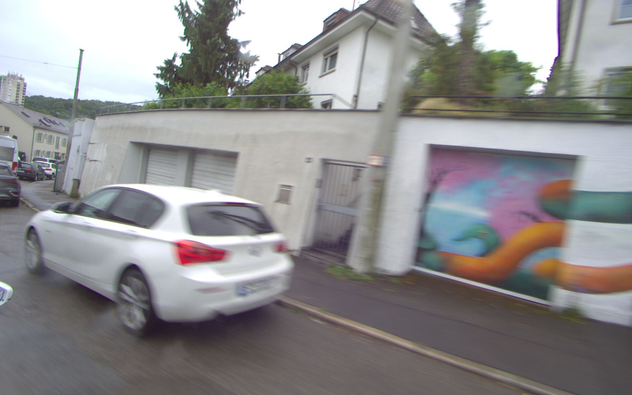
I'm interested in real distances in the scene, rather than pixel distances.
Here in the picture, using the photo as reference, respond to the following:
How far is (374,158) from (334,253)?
272cm

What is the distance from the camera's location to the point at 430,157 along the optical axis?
6321 mm

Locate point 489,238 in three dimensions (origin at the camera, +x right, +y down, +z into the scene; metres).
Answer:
(3.11, 0.55, 5.87)

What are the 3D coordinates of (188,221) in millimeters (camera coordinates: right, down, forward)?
(-1268, 139, 3202)

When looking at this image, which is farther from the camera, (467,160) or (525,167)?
(467,160)

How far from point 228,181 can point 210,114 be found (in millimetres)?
1997

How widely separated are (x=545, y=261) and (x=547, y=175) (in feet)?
4.52

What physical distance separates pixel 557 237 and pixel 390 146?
3.11 m

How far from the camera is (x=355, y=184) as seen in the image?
8774 millimetres

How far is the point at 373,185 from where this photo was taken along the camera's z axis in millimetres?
6026

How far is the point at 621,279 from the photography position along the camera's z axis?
181 inches

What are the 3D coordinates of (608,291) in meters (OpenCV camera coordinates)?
(4.16, 1.17, 4.64)

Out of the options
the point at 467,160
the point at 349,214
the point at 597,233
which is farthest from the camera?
the point at 349,214

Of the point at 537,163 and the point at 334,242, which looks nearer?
the point at 537,163

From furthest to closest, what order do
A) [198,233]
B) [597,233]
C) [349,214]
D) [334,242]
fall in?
[334,242] → [349,214] → [597,233] → [198,233]

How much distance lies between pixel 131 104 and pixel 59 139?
6418 centimetres

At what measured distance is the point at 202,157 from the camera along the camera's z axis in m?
10.9

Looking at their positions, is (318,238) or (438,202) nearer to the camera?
(438,202)

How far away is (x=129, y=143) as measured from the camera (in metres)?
12.7

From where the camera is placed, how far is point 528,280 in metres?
5.52

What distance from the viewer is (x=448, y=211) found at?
624 centimetres

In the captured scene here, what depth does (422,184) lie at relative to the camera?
622 centimetres

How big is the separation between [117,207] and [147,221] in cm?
43
